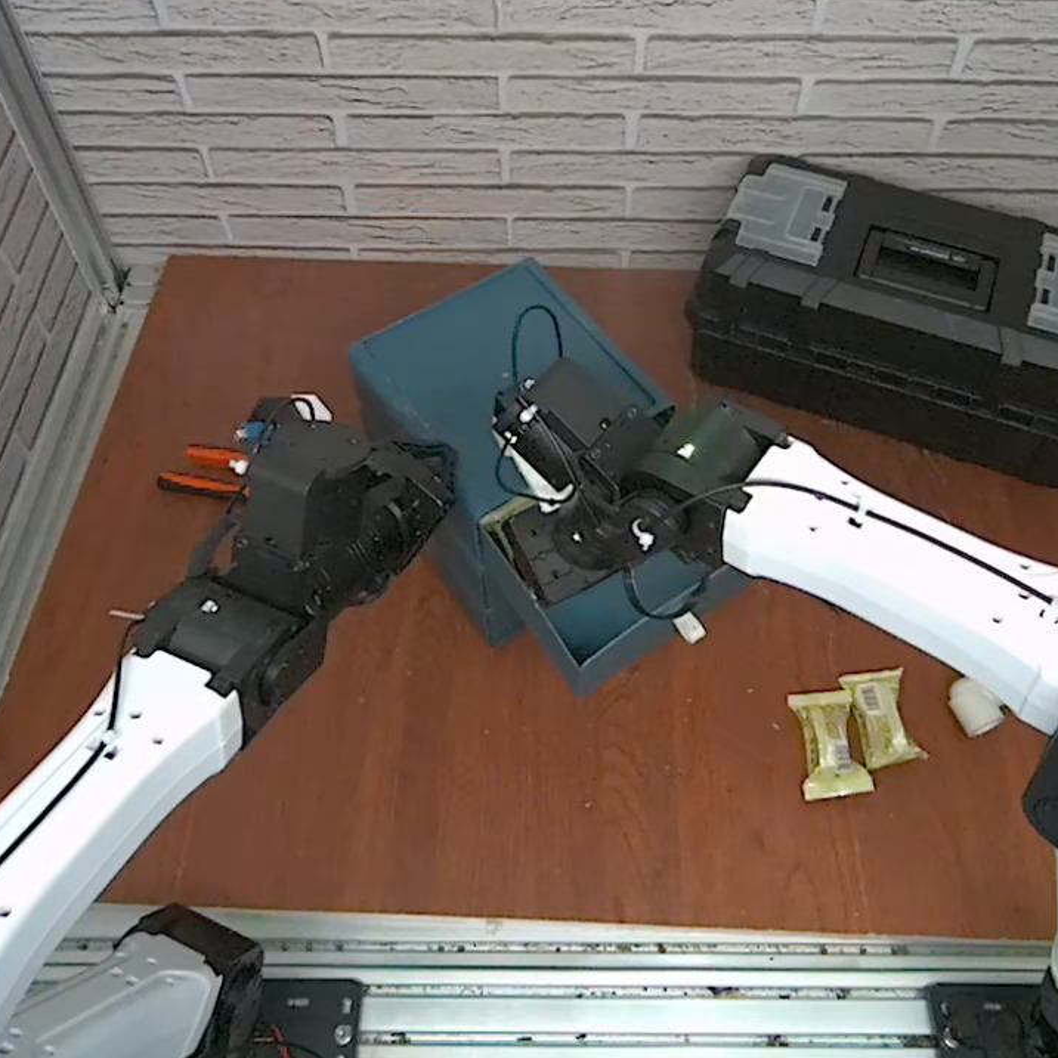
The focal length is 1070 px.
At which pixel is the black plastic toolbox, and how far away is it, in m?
(934, 319), 0.970 m
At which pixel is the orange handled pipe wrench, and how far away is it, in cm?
(229, 464), 58.9 cm
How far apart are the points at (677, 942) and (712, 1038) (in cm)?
6.8
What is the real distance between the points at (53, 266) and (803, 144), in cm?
81.8
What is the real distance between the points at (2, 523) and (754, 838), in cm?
77.3
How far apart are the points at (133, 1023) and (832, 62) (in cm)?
95.6
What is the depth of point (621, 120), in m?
1.110
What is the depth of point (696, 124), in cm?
111.6
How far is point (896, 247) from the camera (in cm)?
102.2
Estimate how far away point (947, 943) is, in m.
0.816
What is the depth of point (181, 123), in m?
1.116
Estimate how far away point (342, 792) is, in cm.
86.9
